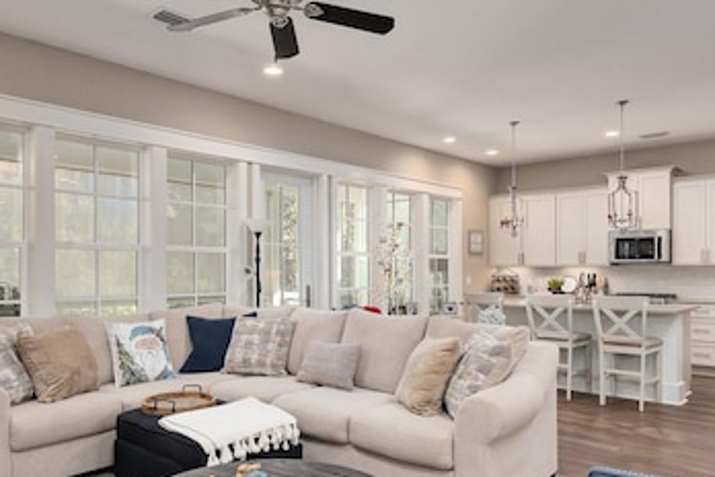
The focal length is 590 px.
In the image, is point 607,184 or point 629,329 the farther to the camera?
point 607,184

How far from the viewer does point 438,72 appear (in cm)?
503

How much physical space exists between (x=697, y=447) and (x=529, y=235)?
16.1ft

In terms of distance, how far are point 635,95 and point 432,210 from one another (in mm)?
3108

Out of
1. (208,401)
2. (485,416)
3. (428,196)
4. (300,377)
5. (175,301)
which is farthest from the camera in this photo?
(428,196)

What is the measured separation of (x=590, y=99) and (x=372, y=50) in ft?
8.32

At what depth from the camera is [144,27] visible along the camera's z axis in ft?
13.2

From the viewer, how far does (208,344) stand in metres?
4.33

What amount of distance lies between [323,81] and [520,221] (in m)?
4.59

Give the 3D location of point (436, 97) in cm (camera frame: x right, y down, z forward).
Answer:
(74, -133, 574)

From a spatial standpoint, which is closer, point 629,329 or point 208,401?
point 208,401

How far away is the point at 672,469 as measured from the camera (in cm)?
370

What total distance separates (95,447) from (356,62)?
11.1ft

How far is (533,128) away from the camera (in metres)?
7.00

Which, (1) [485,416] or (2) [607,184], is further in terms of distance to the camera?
(2) [607,184]

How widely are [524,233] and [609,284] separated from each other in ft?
4.47

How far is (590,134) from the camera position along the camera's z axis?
737 centimetres

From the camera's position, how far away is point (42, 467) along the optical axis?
3.11 metres

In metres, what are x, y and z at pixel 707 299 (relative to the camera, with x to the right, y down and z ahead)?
(4.41, 0.79, 7.63)

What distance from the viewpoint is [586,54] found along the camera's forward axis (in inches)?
184

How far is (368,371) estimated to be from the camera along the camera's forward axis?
386 cm

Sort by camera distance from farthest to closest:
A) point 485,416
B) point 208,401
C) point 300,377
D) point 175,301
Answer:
point 175,301 → point 300,377 → point 208,401 → point 485,416

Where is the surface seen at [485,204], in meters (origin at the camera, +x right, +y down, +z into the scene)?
(1.95, -0.50, 9.19)
